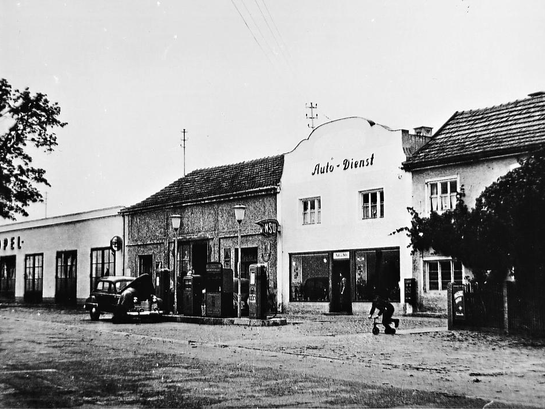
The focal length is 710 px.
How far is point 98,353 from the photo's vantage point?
13245mm

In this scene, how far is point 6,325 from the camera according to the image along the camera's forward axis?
2035 centimetres

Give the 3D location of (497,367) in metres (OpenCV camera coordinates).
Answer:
(3.32, 2.40, 10.49)

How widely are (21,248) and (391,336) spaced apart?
15246 mm

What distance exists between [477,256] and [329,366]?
5.66 metres

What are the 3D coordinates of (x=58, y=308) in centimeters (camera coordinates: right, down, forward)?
(-842, 410, 2799)

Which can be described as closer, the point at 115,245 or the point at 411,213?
the point at 411,213

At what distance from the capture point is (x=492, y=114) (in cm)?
1496

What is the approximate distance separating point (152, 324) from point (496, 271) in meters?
10.5

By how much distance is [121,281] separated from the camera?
22.7 meters

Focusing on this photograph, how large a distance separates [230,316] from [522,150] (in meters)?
10.7

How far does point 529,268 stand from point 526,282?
907 millimetres

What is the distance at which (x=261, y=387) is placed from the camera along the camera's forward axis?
9250 mm

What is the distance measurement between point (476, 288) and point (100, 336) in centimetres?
872

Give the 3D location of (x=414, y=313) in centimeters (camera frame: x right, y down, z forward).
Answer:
(407, 312, 2036)

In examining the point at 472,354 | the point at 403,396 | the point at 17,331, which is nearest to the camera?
the point at 403,396

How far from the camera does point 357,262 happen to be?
23138mm

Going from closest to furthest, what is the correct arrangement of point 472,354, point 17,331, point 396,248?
point 472,354
point 17,331
point 396,248

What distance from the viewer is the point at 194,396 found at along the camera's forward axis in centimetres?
876

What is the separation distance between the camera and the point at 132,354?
13.1 meters

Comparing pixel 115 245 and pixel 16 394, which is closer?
pixel 16 394

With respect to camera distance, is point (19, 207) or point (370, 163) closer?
point (19, 207)

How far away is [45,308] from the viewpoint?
27382mm
